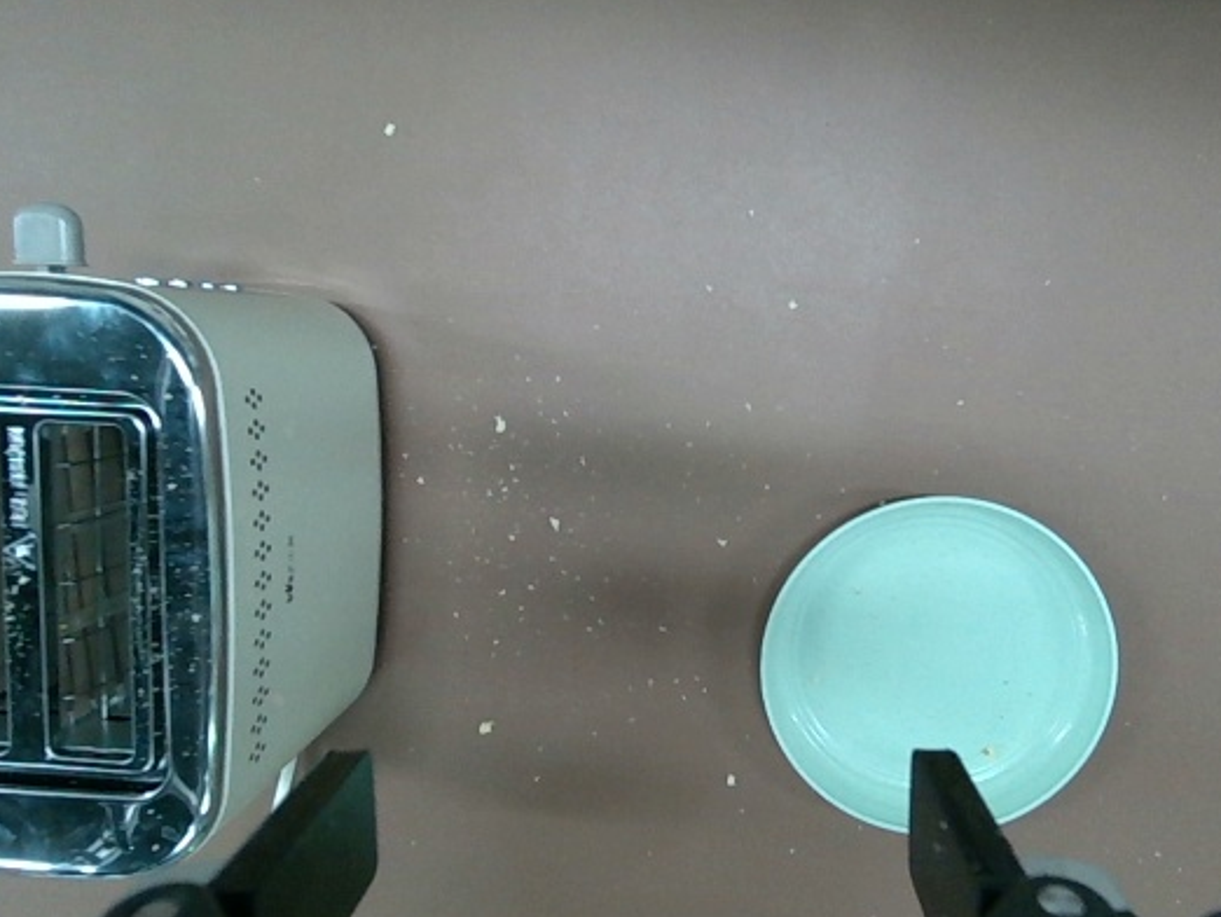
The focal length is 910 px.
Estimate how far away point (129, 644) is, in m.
0.357
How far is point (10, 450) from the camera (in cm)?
35.0
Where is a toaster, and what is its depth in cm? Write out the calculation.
Position in the image: (167, 462)
Endpoints: (163, 281), (163, 864)
Apparent span = 864 - 281 = 583 px
Actual span ≈ 24.0 cm
Depth = focal length · actual span / apparent span = 910 · 24.0 / 583 = 37.5 cm
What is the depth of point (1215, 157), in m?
0.489
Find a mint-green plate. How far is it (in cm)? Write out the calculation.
Position in the image: (941, 625)
Endpoints: (761, 677), (1117, 645)
Apparent span = √((1117 - 761)² + (677 - 645)²) = 357 px
Actual span ≈ 20.0 cm
Depth = focal length · actual span / apparent span = 910 · 20.0 / 357 = 51.0 cm
